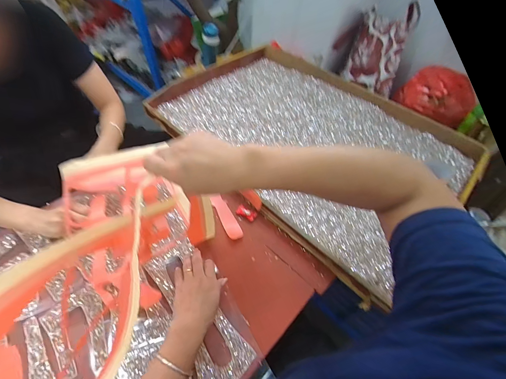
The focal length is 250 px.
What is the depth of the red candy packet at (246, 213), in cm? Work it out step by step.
Edge pixels: (237, 208), (256, 218)
Physical size ≈ 5.4 cm
Apparent size = √((256 - 237)² + (218 - 208)²) = 21 px
Depth = focal length · physical size / apparent size = 250 · 5.4 / 21 = 64.3 cm
